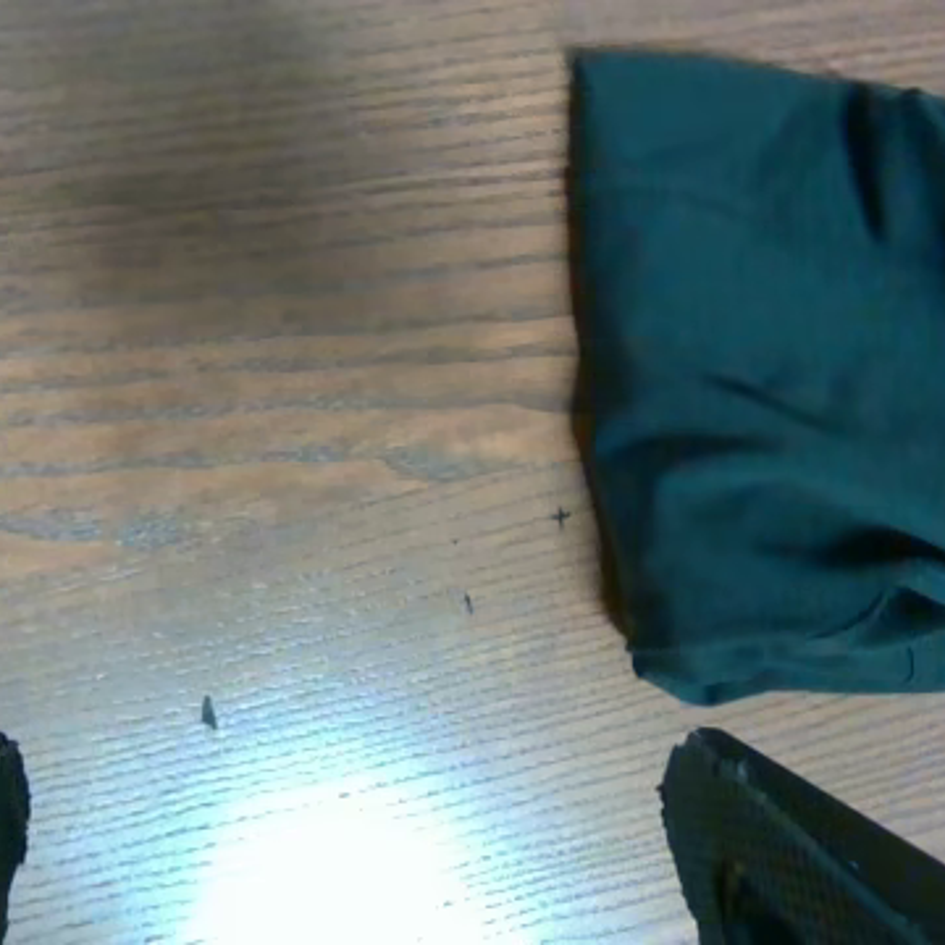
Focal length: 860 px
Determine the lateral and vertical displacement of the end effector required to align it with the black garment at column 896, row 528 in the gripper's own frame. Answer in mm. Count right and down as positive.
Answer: [163, 53]
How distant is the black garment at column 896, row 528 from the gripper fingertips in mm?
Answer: 227
